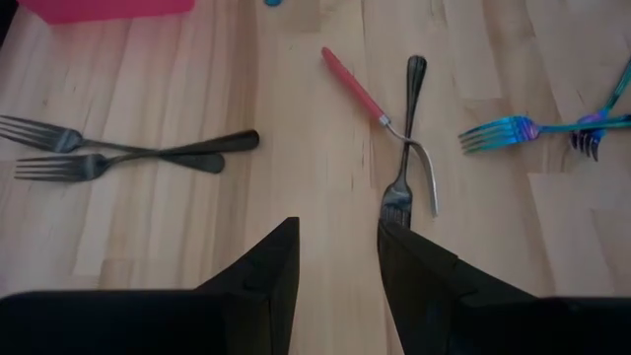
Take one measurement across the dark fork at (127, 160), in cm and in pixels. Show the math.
True span ≈ 22.2 cm
Edges: (15, 174), (257, 144)
Span in the image = √((257 - 15)² + (174 - 144)²) = 244 px
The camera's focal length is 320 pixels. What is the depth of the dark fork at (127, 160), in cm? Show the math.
Depth = focal length × true span / span in the image = 320 × 22.2 / 244 = 29.1 cm
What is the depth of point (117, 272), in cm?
25.9
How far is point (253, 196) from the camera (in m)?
0.281
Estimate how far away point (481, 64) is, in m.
0.328
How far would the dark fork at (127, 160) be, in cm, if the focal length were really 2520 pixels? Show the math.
Depth = focal length × true span / span in the image = 2520 × 22.2 / 244 = 229.3 cm
